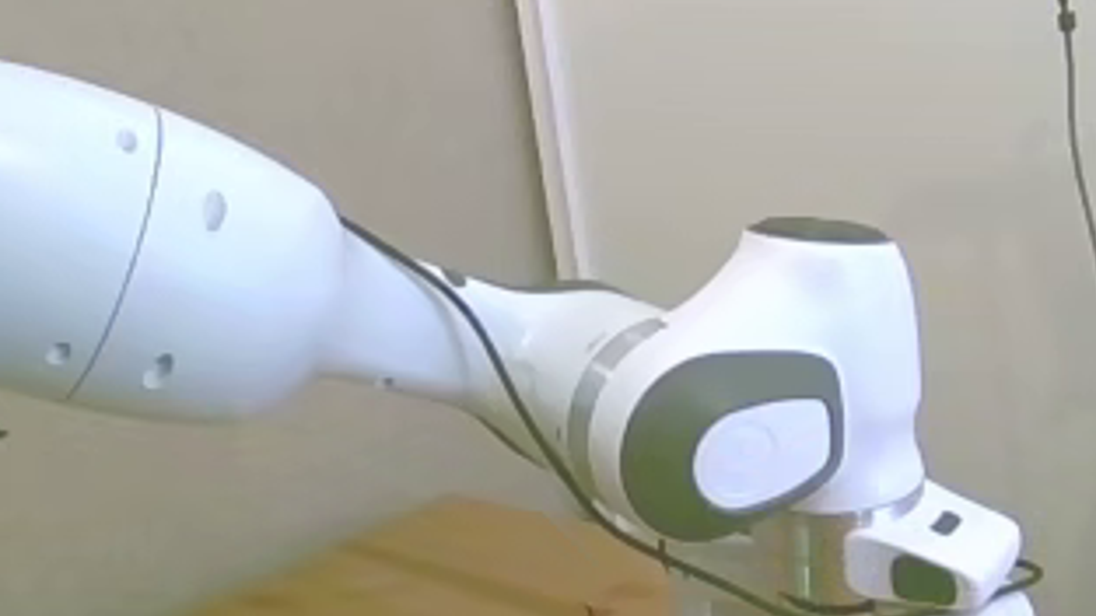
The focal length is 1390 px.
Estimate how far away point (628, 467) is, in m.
0.584
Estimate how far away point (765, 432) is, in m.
0.591
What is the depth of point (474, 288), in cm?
65.1
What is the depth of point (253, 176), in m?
0.474
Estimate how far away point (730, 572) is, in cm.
72.1
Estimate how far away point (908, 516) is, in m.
0.659
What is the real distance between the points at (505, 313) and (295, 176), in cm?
18.4
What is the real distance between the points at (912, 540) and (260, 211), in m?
0.339
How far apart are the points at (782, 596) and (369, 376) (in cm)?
23.9
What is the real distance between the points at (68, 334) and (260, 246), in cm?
6.7
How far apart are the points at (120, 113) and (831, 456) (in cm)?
32.2
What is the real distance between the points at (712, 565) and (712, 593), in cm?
1.7
